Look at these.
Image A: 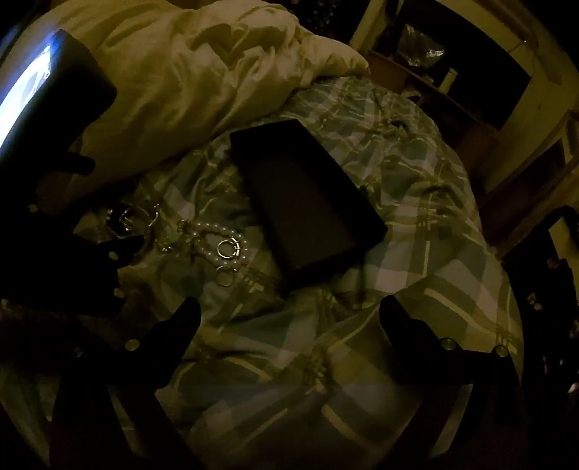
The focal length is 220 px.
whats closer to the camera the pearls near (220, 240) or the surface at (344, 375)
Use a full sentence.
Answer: Comparing the pearls near (220, 240) and the surface at (344, 375), the smaller distance from the camera belongs to the surface at (344, 375).
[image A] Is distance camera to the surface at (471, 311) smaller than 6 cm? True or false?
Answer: false
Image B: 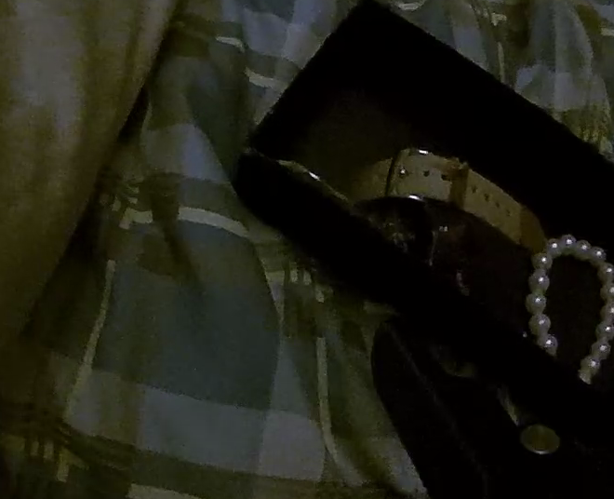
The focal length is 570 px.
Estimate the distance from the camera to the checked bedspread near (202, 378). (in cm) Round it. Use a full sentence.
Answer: The camera is separated from the checked bedspread near (202, 378) by 18 cm.
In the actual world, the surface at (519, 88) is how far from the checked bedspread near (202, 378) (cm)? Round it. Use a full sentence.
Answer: The distance separating the surface at (519, 88) and the checked bedspread near (202, 378) is roughly 22 cm.
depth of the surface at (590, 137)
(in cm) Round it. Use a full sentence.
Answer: Relative to the camera, the surface at (590, 137) sits at a depth of 27 cm.
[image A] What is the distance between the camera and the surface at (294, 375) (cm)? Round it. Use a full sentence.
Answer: Seen from the camera, the surface at (294, 375) lies at a depth of 13 cm.
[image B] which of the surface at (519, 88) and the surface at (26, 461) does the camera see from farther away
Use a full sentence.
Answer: Of the pair the surface at (519, 88) and the surface at (26, 461), the one farther out is the surface at (519, 88).
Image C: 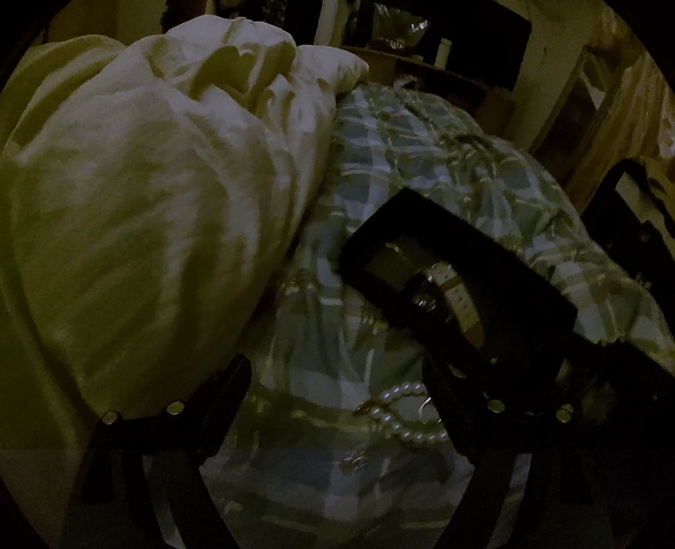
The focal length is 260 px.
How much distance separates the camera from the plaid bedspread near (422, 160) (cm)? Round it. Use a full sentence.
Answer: Along the camera's viewing axis, the plaid bedspread near (422, 160) is 34 cm out.
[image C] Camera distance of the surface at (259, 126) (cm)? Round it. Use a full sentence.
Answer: Measured from the camera, the surface at (259, 126) is 18 cm away.
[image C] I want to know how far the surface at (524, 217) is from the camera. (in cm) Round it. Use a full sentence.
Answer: The photo places the surface at (524, 217) at a depth of 25 cm.
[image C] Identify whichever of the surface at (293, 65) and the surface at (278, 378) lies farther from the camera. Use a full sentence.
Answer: Measured from the camera, the farther of the surface at (293, 65) and the surface at (278, 378) is the surface at (293, 65).
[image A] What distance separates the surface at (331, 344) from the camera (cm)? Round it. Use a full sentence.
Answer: Looking through the camera, the surface at (331, 344) is about 12 cm away.
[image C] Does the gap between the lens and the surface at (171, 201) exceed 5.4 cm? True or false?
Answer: true
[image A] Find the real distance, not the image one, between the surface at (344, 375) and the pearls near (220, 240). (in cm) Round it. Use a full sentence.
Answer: Going straight from the surface at (344, 375) to the pearls near (220, 240) covers 18 cm.
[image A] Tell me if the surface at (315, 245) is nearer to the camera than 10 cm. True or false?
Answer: false
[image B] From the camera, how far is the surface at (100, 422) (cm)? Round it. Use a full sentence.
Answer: The distance between the lens and the surface at (100, 422) is 17 cm.
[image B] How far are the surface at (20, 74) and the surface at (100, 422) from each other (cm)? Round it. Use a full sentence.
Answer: The surface at (20, 74) and the surface at (100, 422) sit about 11 cm from each other.
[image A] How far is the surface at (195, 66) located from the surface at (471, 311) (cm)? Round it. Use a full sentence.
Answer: distance from the surface at (195, 66) to the surface at (471, 311) is roughly 38 cm
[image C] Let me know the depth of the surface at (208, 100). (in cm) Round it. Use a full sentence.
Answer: Along the camera's viewing axis, the surface at (208, 100) is 14 cm out.
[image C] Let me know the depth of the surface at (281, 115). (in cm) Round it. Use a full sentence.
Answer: The distance from the camera to the surface at (281, 115) is 21 cm.
